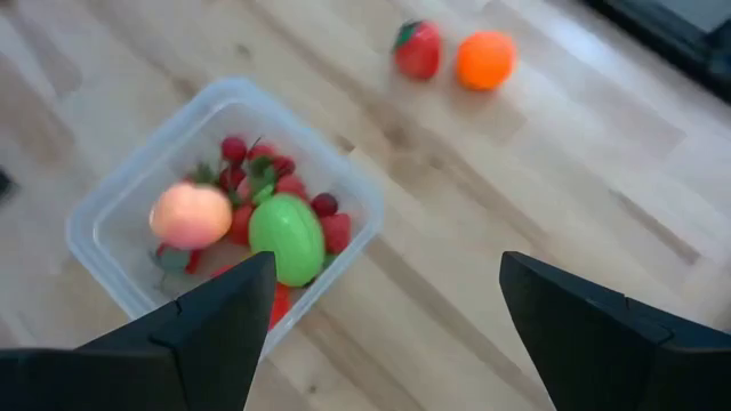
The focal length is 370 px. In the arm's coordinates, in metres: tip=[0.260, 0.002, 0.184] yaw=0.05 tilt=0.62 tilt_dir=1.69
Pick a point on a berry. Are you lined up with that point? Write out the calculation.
Berry: pixel (232, 144)
Spot straight below the gripper: (389, 290)
Offset right in the picture ≈ -0.129 m
Offset up in the picture ≈ 0.118 m
Picture right, in the arm's axes = (cos(yaw), sin(yaw)) = (cos(0.05), sin(0.05)) = (0.999, 0.050)
Picture up, in the arm's axes = (-sin(yaw), cos(yaw)) = (-0.050, 0.999)
Move = offset right × picture right + offset up × picture up = -0.129 × (0.999, 0.050) + 0.118 × (-0.050, 0.999) = (-0.135, 0.111) m
Target = tip + move = (0.260, 0.002) + (-0.135, 0.111) = (0.125, 0.113) m
Distance to move = √((-0.135)² + 0.111²) = 0.175 m
Lined up (within 0.02 m)? 0.175 ≥ 0.02, so no
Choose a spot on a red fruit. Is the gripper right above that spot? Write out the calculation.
Red fruit: pixel (417, 47)
Spot straight below the gripper: (389, 290)
Offset right in the picture ≈ 0.027 m
Offset up in the picture ≈ 0.205 m
Picture right, in the arm's axes = (cos(yaw), sin(yaw)) = (cos(0.05), sin(0.05)) = (0.999, 0.050)
Picture up, in the arm's axes = (-sin(yaw), cos(yaw)) = (-0.050, 0.999)
Move = offset right × picture right + offset up × picture up = 0.027 × (0.999, 0.050) + 0.205 × (-0.050, 0.999) = (0.017, 0.206) m
Target = tip + move = (0.260, 0.002) + (0.017, 0.206) = (0.277, 0.208) m
Distance to move = √(0.017² + 0.206²) = 0.207 m
Lined up (within 0.02 m)? 0.207 ≥ 0.02, so no
